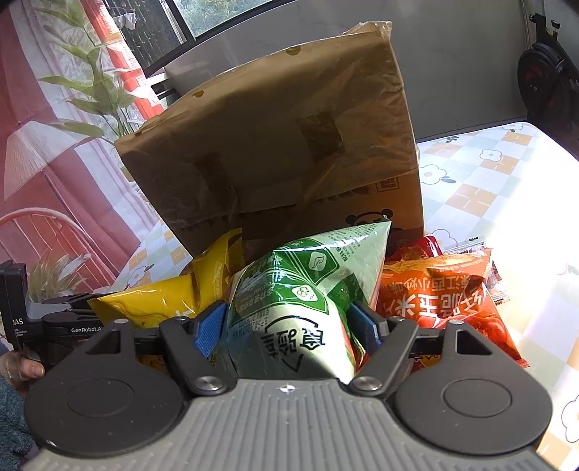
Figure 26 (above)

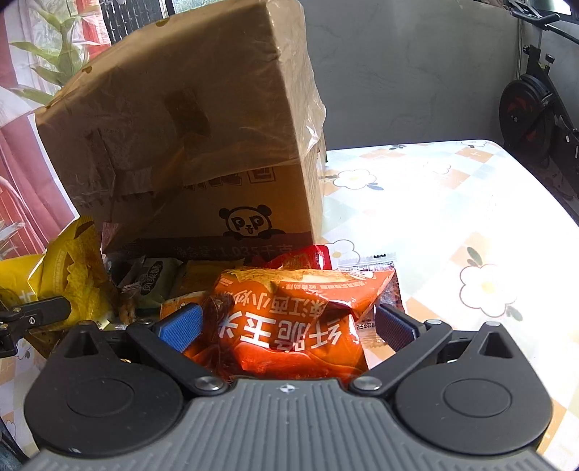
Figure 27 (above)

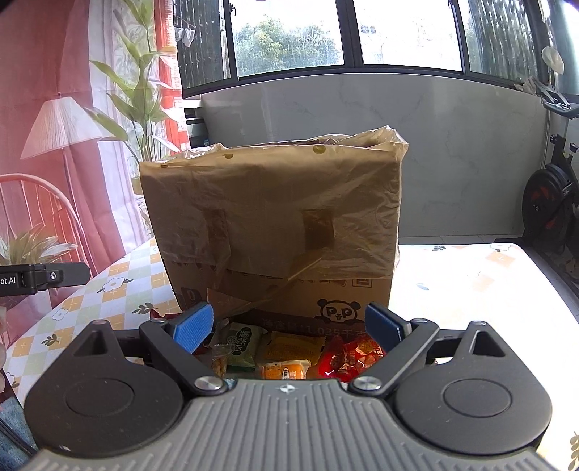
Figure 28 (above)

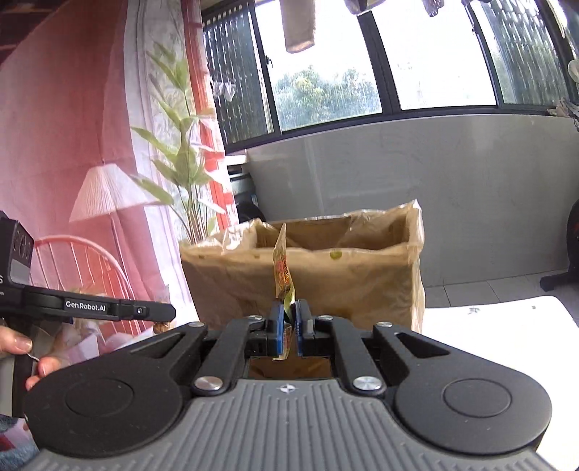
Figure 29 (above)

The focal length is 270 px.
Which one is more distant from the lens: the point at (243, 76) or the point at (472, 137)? The point at (243, 76)
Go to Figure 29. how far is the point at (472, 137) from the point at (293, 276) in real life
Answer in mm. ~1449 millimeters
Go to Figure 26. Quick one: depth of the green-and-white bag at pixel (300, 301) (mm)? ~102 millimeters
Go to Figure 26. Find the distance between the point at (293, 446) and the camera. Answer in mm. ~38 millimeters
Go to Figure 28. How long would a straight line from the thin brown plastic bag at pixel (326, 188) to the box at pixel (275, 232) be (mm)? ~68 millimeters
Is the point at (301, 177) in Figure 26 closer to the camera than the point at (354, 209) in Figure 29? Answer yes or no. Yes
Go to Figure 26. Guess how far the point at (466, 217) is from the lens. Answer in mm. ~270 millimeters
